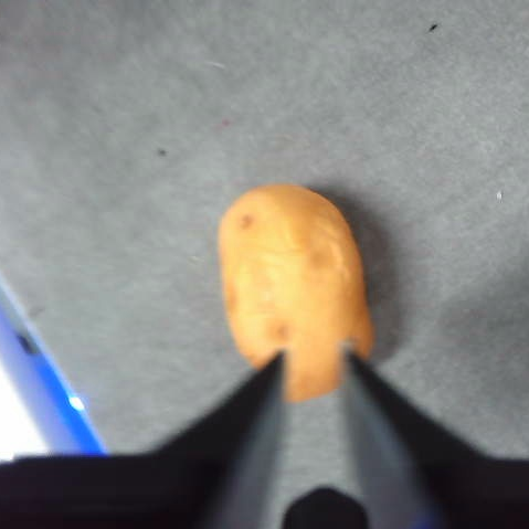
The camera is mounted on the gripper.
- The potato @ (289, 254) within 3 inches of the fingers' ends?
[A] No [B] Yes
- [B]
